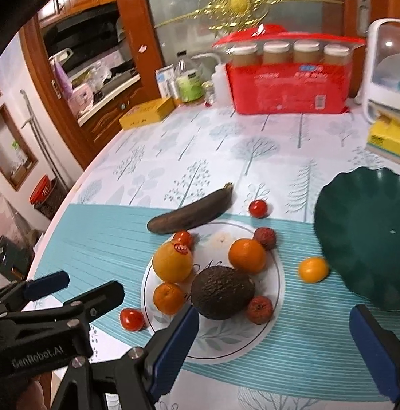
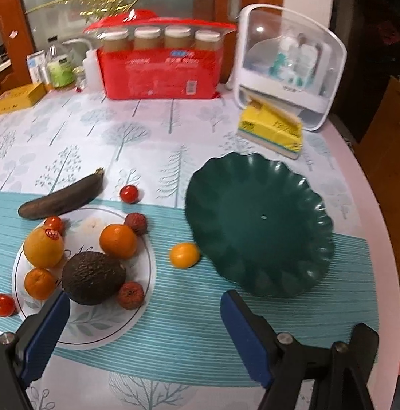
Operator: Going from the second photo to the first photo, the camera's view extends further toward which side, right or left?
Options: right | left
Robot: left
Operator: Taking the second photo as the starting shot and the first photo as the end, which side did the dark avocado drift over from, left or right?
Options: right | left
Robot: left
